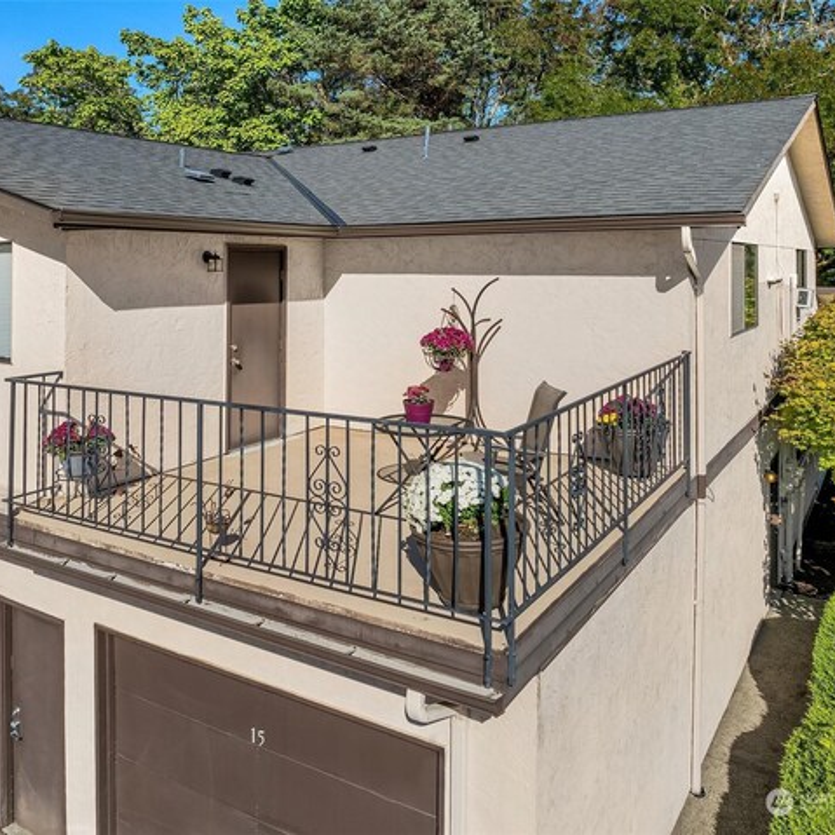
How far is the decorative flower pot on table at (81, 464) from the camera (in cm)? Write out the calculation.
Endpoints: (62, 466), (96, 466)
True span ≈ 25.8 cm
Span in pixels = 96 - 62 = 34 px
Focal length ≈ 790 px
Depth = focal length * true span / span in pixels = 790 * 25.8 / 34 = 599.5 cm
